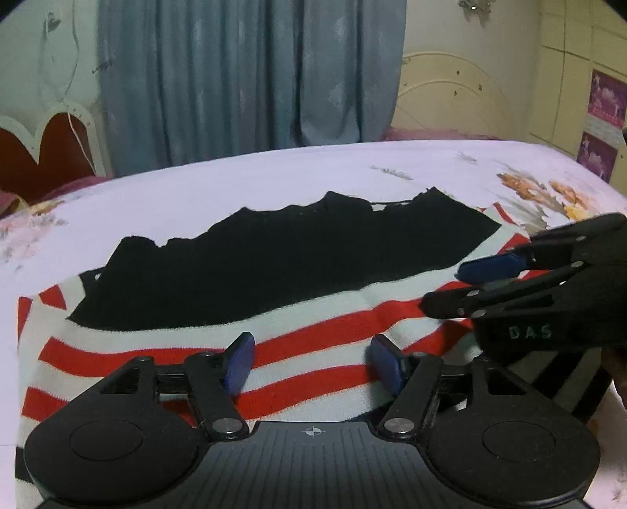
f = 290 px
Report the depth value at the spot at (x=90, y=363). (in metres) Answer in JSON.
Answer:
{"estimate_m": 0.134}
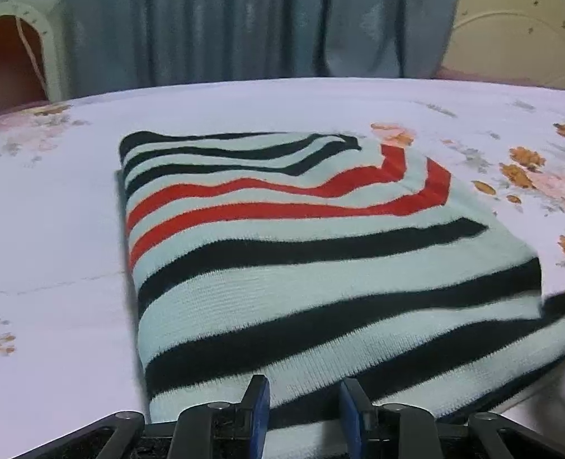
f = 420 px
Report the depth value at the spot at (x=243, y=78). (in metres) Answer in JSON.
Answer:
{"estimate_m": 1.584}
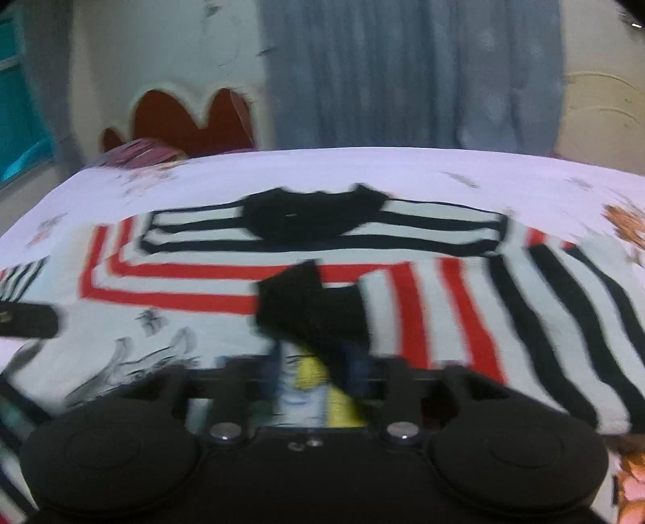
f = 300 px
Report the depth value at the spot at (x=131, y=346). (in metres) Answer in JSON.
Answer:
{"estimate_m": 0.187}
